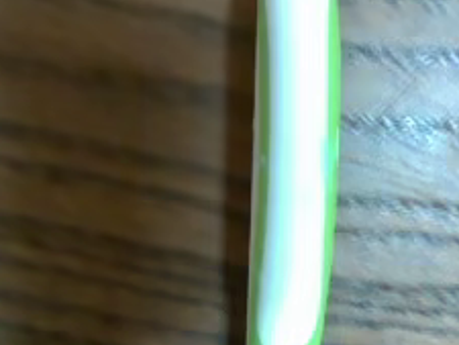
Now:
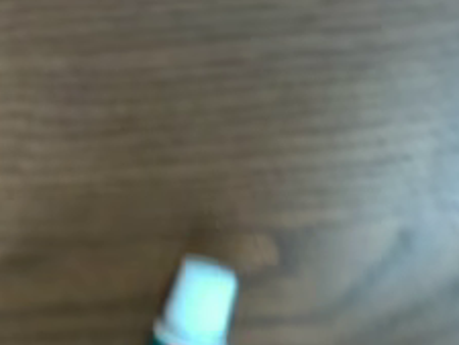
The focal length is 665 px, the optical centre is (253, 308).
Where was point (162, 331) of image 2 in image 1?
out of view
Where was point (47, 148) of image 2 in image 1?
out of view
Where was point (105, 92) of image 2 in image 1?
out of view
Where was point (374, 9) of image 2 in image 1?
out of view
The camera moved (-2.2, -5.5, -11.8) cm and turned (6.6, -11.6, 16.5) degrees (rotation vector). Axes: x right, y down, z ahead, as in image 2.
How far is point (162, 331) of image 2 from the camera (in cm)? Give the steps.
Same point in image 1: out of view, so can't triangulate
Depth by eye ~ 18.9 cm
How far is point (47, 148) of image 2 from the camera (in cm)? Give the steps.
Same point in image 1: out of view, so can't triangulate
Depth by eye ~ 20.5 cm
